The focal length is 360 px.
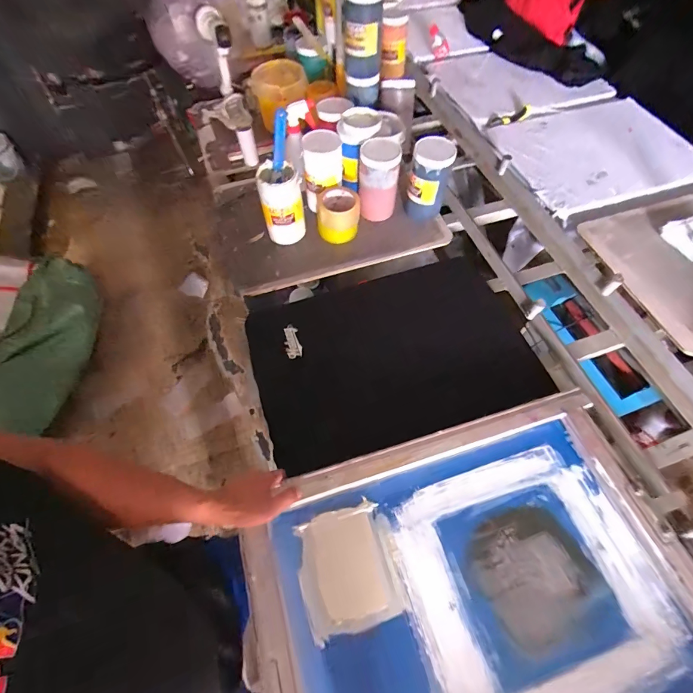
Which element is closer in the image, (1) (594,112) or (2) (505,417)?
(2) (505,417)

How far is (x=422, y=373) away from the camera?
0.962m

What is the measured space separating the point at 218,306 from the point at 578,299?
4.997 feet

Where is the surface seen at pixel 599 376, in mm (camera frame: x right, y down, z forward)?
(690, 81, 977)

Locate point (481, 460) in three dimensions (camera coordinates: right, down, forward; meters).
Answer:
(0.240, 0.203, 0.634)

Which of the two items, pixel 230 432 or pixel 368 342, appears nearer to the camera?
pixel 368 342

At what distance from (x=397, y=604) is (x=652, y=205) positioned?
120.7cm

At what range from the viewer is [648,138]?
1180mm

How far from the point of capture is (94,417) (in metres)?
1.548

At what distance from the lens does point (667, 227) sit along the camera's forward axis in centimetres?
90.0

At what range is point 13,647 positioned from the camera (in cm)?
19.5

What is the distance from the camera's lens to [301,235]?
35.24 inches

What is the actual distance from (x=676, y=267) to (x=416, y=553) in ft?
2.962

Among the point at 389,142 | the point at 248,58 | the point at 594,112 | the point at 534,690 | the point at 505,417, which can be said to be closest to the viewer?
the point at 534,690

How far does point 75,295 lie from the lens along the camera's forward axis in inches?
58.51

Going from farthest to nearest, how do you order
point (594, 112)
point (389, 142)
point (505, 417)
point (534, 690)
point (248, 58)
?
point (248, 58)
point (594, 112)
point (389, 142)
point (505, 417)
point (534, 690)

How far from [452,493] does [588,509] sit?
8.75 inches

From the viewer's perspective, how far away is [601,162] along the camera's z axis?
43.28 inches

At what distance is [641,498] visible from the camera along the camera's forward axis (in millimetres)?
577

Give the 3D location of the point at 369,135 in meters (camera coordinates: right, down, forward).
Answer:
(0.055, -0.509, 0.864)

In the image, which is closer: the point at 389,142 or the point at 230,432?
the point at 389,142

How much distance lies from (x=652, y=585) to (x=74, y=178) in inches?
112.52

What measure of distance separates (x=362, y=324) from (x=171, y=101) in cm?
212.7
